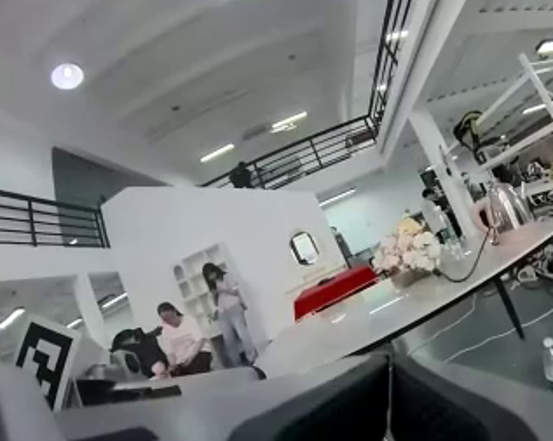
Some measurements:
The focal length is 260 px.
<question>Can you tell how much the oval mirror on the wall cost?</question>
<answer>No, a photo can't show its price.</answer>
<question>depth of the flowers at column 412, row 246
[m] Leave out the unit.</question>
<answer>0.80</answer>
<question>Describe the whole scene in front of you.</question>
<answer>You are in a bright, high-ceilinged room seen at a tilt, with black railings along an upper level. A long pale table with flowers and a metal kettle runs along the right, and something covered in red is behind it. Further back, one person sits and another stands near a white shelf, and dark gripper-like shapes fill the bottom edge.</answer>
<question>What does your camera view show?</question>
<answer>It shows a tilted view of a large white indoor space with a long table, an upper level with black railings, and a few people in the background.</answer>
<question>Can you estimate how far the spot at column 154, row 229 is from the flowers at column 412, row 246 (m)? Leave out the unit.</question>
<answer>4.60</answer>
